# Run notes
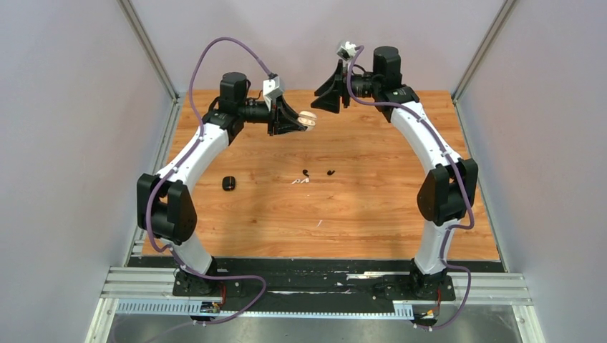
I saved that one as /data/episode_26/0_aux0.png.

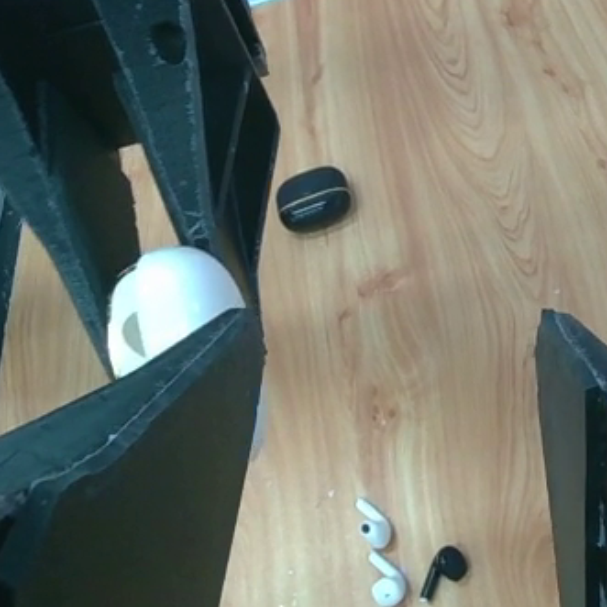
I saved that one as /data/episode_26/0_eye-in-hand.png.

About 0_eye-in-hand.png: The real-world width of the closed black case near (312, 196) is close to 5.3 cm.
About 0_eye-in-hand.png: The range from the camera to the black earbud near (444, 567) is 41.7 cm.
